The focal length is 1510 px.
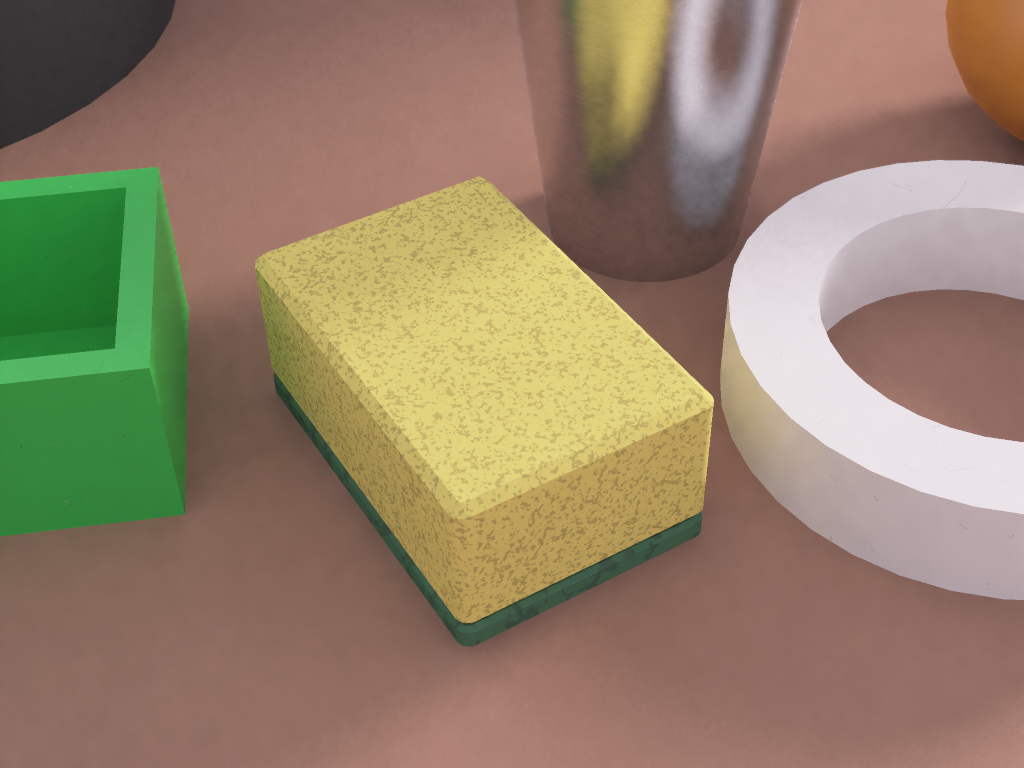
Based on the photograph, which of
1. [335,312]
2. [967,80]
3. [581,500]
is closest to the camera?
[581,500]

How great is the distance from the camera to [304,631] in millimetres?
288

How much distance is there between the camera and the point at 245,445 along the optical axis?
325mm

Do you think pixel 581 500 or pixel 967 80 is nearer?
pixel 581 500

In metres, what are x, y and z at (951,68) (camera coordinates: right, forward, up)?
(0.126, 0.433, 0.091)

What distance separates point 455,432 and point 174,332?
86mm

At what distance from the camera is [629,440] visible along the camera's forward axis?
272mm

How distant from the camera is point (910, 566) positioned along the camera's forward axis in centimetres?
29.3

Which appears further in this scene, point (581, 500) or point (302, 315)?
point (302, 315)

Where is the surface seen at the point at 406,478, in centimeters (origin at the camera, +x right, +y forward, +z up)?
(-1.9, 27.4, -1.7)

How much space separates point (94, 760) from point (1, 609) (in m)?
0.043

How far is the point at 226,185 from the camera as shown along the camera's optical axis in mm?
397

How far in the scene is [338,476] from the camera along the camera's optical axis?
12.44 inches

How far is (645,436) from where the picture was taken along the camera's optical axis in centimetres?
27.3

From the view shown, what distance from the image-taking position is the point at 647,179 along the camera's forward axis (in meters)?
0.339

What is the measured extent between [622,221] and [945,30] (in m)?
0.158

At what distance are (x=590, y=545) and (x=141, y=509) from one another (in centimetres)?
9.4

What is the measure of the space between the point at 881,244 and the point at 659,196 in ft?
0.171

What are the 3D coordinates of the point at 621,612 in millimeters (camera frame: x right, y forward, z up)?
(21, 290, -44)

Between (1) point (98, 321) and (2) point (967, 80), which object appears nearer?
(1) point (98, 321)

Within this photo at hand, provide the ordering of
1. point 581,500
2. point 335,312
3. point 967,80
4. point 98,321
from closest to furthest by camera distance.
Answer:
point 581,500
point 335,312
point 98,321
point 967,80

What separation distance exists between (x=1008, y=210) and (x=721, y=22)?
0.085 meters

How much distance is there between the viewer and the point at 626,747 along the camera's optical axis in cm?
26.8
